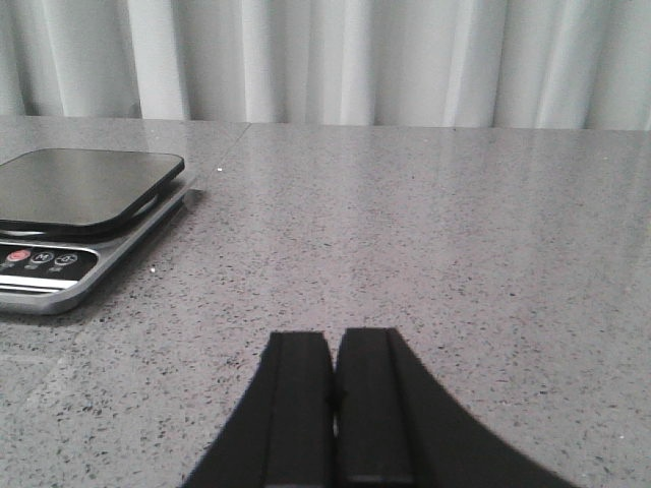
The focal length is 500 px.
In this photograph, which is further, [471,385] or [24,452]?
[471,385]

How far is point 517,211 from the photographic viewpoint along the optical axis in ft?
1.368

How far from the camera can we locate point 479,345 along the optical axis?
25.9 centimetres

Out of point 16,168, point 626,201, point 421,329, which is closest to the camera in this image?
point 421,329

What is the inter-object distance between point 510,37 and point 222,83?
15.27 inches

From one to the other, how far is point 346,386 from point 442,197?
0.376m

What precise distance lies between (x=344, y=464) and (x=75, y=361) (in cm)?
21.3

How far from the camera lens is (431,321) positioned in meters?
0.277

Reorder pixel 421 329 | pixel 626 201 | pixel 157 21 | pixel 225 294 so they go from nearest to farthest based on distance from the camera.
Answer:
pixel 421 329
pixel 225 294
pixel 626 201
pixel 157 21

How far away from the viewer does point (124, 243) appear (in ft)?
1.021

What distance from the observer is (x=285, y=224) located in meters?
0.391

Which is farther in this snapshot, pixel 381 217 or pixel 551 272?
pixel 381 217

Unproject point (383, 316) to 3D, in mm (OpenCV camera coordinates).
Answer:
(34, 47, 280)

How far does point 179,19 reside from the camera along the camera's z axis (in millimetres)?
659

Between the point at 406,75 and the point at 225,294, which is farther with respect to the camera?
the point at 406,75

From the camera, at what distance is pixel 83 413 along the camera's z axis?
215 mm

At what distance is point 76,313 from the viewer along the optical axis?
0.917 ft

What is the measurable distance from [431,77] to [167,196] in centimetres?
43.7

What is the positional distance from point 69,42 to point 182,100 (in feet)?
0.518

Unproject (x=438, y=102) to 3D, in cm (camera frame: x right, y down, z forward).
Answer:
(16.0, -17.8, 68.8)

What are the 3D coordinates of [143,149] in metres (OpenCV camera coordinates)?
(-0.201, -0.093, 0.567)

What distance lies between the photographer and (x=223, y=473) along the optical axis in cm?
6.5
